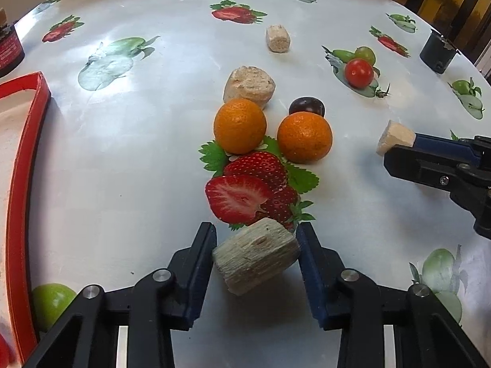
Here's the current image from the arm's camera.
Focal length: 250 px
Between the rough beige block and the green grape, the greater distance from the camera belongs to the green grape.
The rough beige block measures 0.036 meters across.
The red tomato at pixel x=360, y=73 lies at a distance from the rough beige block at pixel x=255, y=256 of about 0.204 meters.
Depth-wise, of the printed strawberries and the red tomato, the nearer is the printed strawberries.
